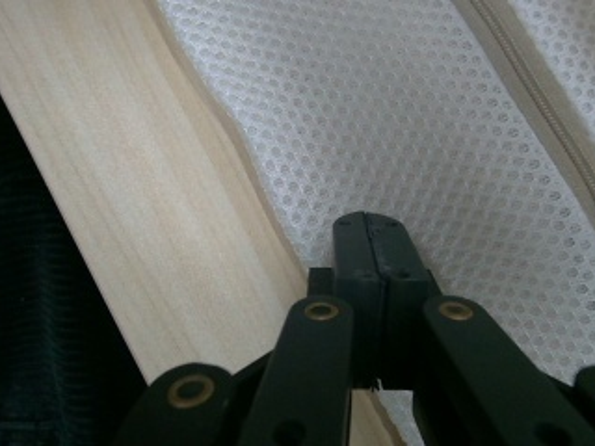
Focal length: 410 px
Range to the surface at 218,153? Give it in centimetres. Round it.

Close to 12 centimetres.

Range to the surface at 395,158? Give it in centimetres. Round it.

Close to 10 centimetres.

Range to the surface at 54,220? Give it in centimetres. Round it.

Close to 13 centimetres.

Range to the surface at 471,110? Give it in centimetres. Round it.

Close to 11 centimetres.

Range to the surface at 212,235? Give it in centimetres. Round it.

Close to 11 centimetres.

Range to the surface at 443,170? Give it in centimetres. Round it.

Close to 10 centimetres.

